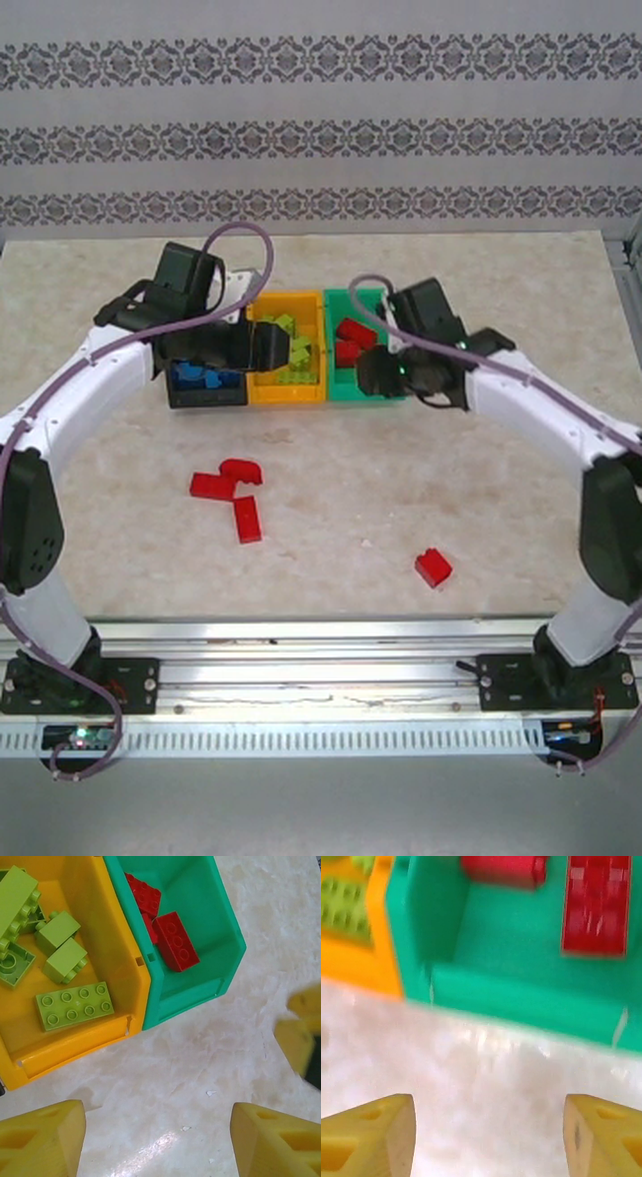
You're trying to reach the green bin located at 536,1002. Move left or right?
Going by the photo, right.
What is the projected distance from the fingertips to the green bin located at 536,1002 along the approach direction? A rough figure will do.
About 85 mm, forward only.
